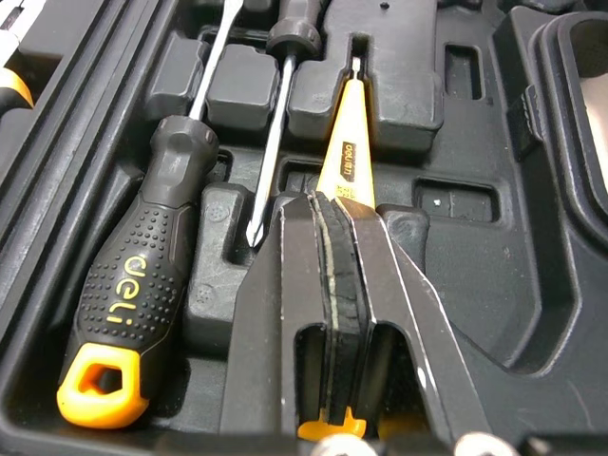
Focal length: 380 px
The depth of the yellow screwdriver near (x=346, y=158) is 0.120 m.
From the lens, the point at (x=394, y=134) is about 0.124 m away.
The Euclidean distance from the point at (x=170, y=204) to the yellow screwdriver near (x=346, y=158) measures 0.055 m.
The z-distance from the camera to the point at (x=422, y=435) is 0.049 m.
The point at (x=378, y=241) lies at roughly 0.069 m from the camera.
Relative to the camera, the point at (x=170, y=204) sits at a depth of 0.102 m.
